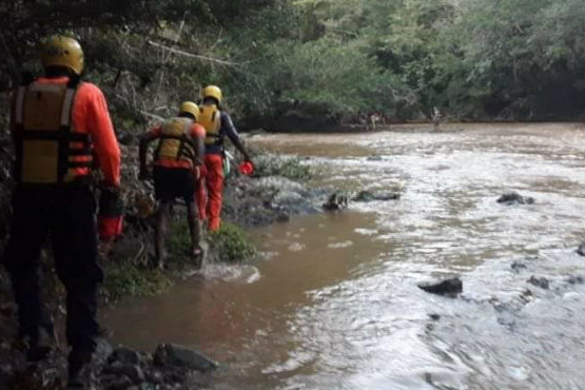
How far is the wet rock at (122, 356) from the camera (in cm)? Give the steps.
Endpoints: (107, 358), (140, 359)
True size ≈ 22.4 cm
Apparent size = √((140 - 107)² + (359 - 358)²) = 33 px
Focal length ≈ 810 px
Distance from the camera = focal length · true size / apparent size = 810 · 22.4 / 33 = 549.8 cm
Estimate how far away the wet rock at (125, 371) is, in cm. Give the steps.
Endpoints: (106, 365), (144, 378)
True size ≈ 26.6 cm
Apparent size = √((144 - 106)² + (378 - 365)²) = 40 px
Distance from the camera = focal length · true size / apparent size = 810 · 26.6 / 40 = 538.6 cm
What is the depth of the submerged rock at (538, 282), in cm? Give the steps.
Endpoints: (527, 279), (549, 287)
True size ≈ 24.0 cm
Apparent size = √((549 - 527)² + (287 - 279)²) = 23 px
Distance from the camera = focal length · true size / apparent size = 810 · 24.0 / 23 = 845.2 cm
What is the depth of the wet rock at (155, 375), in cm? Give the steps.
Endpoints: (146, 376), (163, 376)
True size ≈ 11.0 cm
Apparent size = 163 - 146 = 17 px
Distance from the camera = focal length · true size / apparent size = 810 · 11.0 / 17 = 524.1 cm
